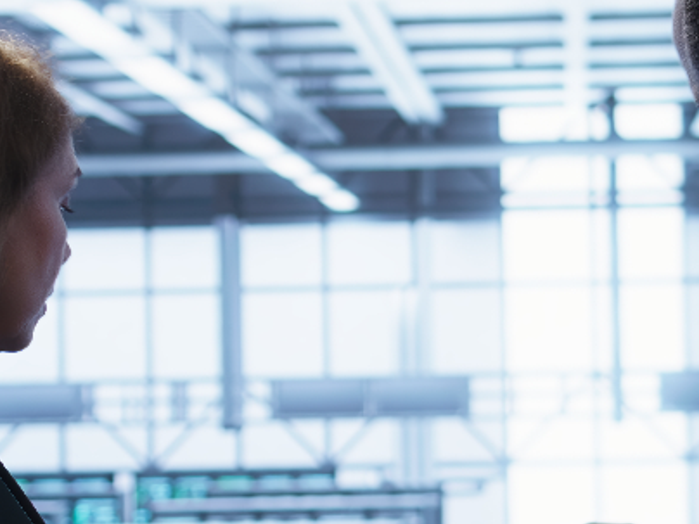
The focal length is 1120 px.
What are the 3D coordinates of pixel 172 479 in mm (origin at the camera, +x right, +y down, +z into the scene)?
(-1673, 2063, 10572)

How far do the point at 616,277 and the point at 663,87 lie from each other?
2631mm

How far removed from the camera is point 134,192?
13.9 metres

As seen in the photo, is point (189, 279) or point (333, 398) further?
point (189, 279)

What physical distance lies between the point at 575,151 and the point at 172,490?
4968 mm

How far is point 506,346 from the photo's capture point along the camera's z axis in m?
13.5

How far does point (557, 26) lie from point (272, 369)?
6.51m

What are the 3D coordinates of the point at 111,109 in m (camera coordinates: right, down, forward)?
(-2.42, -1.55, 11.67)

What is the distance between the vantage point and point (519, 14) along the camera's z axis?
839 centimetres

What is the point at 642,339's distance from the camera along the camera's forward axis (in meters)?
13.0

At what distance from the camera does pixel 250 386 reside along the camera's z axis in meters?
14.0

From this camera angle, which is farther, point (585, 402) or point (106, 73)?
point (585, 402)

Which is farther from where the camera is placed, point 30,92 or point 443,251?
point 443,251

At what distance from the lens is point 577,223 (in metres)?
13.1

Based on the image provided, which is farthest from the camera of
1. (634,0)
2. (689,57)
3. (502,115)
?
(502,115)

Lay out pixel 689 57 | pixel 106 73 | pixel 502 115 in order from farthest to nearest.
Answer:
1. pixel 502 115
2. pixel 106 73
3. pixel 689 57

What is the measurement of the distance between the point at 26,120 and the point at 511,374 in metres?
12.5

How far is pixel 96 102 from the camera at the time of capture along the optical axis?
36.7ft

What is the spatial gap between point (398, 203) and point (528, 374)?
2.63m

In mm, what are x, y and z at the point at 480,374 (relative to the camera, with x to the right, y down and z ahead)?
(1569, 1350, 13302)

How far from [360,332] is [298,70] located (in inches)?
169

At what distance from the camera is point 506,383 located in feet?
44.8

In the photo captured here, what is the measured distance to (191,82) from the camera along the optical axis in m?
6.14
